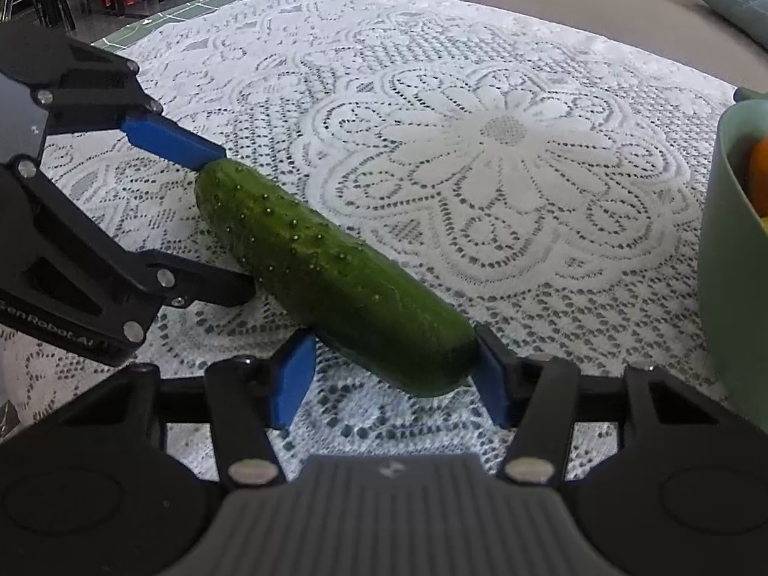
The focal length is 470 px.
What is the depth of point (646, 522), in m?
0.042
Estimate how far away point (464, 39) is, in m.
0.431
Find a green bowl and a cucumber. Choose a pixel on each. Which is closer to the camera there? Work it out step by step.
Green bowl: at (761, 295), depth ~ 10.9 cm
Cucumber: at (328, 278), depth ~ 13.7 cm
Compare the depths: 10.9 < 13.7
Closer to the camera: green bowl
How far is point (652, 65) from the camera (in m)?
0.409
